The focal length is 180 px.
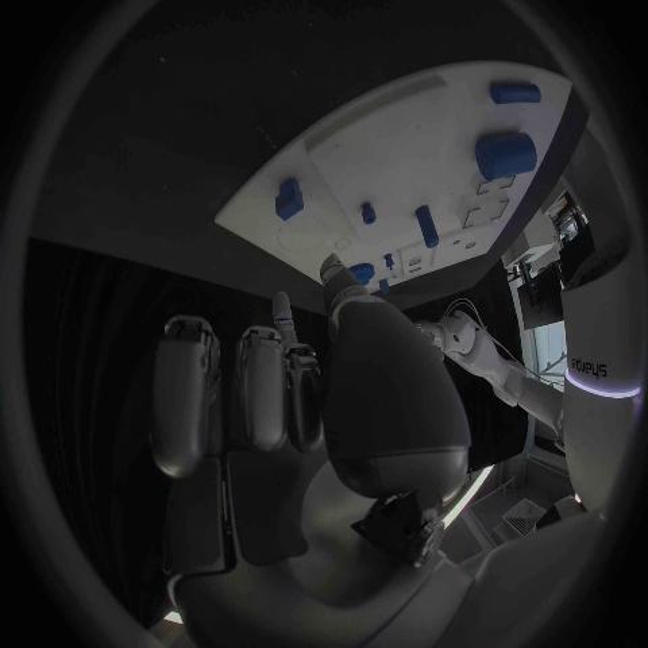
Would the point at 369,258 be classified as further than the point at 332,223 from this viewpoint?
Yes

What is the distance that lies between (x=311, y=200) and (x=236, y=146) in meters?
0.083

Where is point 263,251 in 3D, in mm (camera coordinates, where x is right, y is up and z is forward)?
(-79, 81, 244)

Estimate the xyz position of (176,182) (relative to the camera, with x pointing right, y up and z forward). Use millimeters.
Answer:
(-128, 100, 113)

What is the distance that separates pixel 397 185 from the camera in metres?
0.144

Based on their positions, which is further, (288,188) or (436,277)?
(436,277)

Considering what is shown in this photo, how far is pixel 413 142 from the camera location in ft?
0.337

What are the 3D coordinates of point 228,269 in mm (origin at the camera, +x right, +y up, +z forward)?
(-142, 67, 260)

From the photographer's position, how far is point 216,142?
0.099 metres

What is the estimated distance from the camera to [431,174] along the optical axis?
13.1 centimetres

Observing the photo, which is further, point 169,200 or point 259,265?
point 259,265

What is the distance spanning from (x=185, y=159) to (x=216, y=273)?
0.174 metres

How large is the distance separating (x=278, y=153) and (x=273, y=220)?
0.069 m

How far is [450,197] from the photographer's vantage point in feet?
0.567

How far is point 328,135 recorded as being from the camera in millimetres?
101

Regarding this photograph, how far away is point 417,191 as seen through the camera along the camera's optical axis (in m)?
0.150

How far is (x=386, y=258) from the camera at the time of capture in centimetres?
29.6

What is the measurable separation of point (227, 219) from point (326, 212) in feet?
0.350

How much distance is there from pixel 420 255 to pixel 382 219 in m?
0.155

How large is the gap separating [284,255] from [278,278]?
79 mm

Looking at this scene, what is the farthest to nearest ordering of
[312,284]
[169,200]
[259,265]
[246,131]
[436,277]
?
[436,277] → [312,284] → [259,265] → [169,200] → [246,131]

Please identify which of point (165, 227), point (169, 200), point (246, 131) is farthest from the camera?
point (165, 227)

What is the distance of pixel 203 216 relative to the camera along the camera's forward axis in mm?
158
